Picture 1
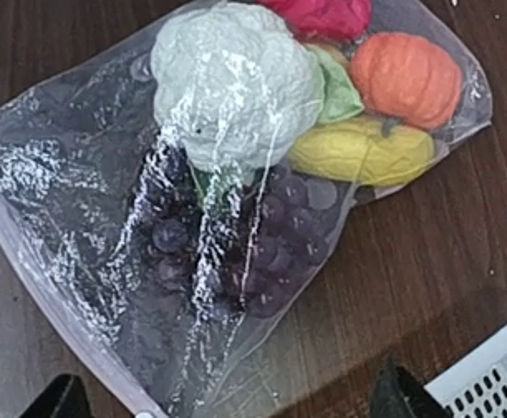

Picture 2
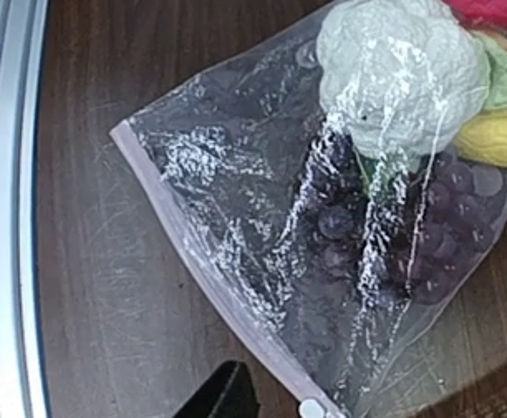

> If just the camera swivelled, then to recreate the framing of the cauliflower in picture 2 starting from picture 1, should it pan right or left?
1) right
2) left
2
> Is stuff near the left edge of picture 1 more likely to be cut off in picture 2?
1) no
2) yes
1
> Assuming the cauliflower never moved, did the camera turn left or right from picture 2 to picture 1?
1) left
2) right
2
